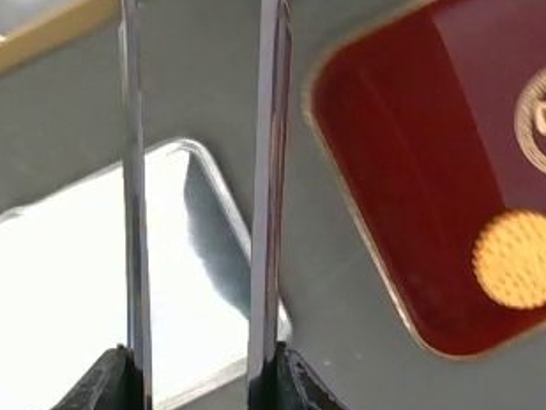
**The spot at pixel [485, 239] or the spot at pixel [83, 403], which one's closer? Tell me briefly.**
The spot at pixel [83, 403] sits closer.

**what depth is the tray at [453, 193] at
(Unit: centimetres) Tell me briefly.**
Maybe 35.4cm.

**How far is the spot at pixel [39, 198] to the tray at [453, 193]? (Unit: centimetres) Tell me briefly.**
20.6cm

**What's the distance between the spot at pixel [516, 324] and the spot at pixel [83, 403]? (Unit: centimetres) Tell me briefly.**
Straight line: 29.0cm.

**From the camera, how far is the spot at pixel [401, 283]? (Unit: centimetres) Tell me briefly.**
35.3cm, roughly.

